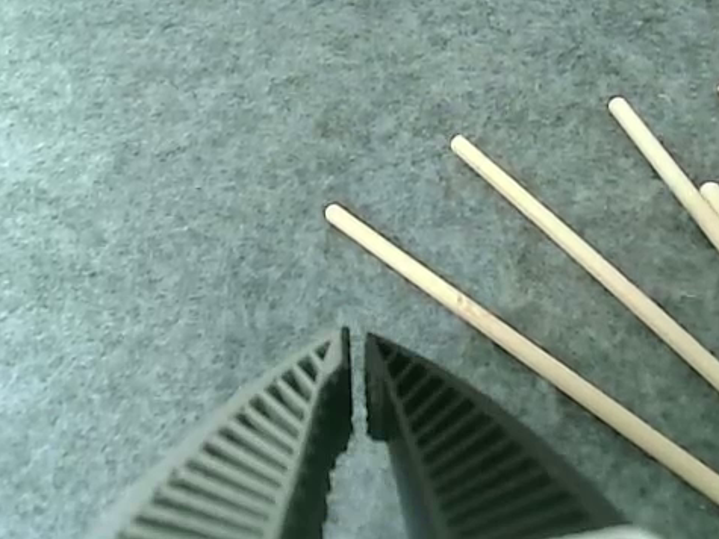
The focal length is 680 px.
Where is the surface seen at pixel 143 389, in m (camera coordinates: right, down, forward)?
(-0.060, 0.033, 0.196)

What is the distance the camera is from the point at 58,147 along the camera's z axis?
0.791 ft

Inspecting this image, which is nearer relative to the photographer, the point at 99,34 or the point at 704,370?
the point at 704,370

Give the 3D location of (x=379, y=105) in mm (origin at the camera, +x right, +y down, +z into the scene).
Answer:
(7, -55, 226)

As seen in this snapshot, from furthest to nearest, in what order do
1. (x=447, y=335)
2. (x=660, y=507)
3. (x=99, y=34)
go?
(x=99, y=34) > (x=447, y=335) > (x=660, y=507)

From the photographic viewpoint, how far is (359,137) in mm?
221

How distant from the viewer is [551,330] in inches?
7.17

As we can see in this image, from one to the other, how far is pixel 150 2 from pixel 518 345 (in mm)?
195

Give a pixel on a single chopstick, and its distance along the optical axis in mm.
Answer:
(529,353), 177 mm

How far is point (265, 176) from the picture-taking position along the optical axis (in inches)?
8.68

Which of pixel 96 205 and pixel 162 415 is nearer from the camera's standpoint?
pixel 162 415

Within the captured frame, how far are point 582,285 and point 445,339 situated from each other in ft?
0.134

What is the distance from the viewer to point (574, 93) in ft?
0.706

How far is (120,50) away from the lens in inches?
10.15

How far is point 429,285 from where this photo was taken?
19.1cm

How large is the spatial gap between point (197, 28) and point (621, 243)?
0.172 metres

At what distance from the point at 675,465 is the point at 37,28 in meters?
0.268

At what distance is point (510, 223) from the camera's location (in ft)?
0.651
